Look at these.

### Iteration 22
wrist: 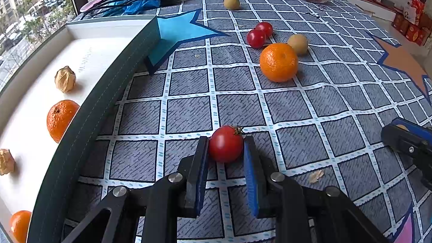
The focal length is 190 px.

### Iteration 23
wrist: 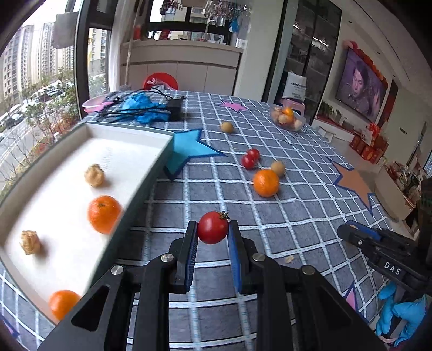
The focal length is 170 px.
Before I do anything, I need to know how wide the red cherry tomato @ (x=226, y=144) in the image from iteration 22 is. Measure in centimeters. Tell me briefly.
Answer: My estimate is 2.2 centimetres.
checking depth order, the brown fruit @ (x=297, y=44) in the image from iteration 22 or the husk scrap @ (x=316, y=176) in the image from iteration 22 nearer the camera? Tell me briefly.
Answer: The husk scrap is the nearer one.
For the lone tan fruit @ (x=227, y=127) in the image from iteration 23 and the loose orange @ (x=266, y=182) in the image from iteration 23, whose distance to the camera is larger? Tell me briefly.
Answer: The more distant is the lone tan fruit.
